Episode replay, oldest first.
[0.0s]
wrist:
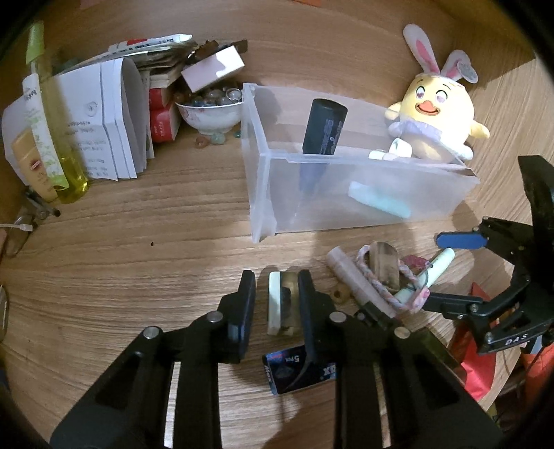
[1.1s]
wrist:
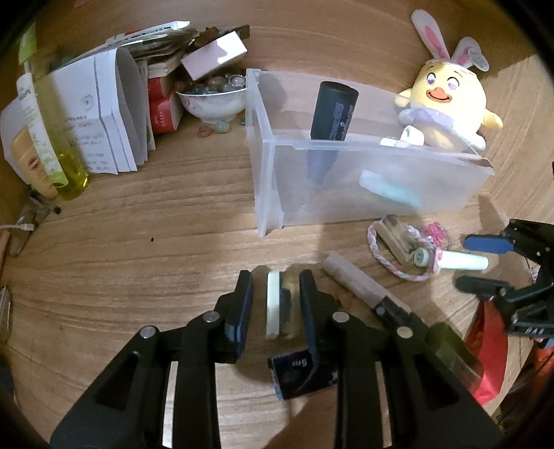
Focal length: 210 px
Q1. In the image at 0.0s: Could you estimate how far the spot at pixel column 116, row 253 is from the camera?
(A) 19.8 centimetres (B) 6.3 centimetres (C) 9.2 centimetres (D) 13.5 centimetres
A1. D

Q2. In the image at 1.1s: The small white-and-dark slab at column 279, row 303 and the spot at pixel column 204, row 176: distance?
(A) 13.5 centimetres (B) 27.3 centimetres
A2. A

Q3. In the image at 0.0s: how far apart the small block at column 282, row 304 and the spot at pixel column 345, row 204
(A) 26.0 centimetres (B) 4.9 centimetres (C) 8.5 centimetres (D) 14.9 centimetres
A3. C

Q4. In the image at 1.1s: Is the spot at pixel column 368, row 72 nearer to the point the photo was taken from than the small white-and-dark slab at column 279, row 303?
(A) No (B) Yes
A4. A

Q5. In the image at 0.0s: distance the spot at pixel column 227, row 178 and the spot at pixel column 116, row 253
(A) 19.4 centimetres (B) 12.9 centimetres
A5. B

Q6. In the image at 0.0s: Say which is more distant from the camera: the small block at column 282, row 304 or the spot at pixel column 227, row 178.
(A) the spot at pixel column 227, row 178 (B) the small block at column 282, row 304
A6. A

